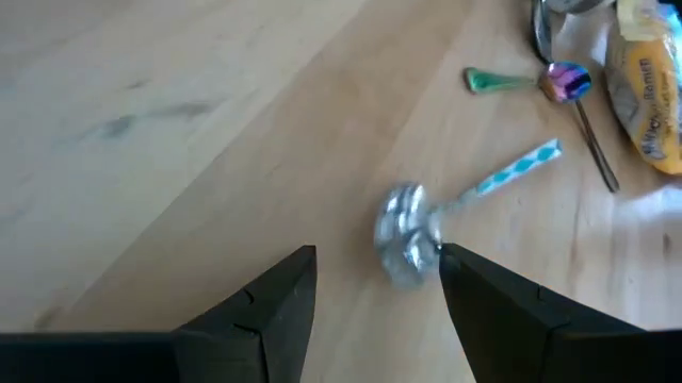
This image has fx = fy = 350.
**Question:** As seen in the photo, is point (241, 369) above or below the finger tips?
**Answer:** below

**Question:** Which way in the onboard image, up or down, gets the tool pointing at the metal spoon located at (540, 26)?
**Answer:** up

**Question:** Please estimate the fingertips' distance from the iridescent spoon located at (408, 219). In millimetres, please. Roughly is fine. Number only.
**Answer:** 23

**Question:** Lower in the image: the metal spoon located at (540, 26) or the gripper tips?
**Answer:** the gripper tips

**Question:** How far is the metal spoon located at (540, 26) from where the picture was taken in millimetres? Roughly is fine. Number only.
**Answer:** 237

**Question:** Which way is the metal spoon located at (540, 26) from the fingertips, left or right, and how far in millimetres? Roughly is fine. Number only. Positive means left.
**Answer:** -126

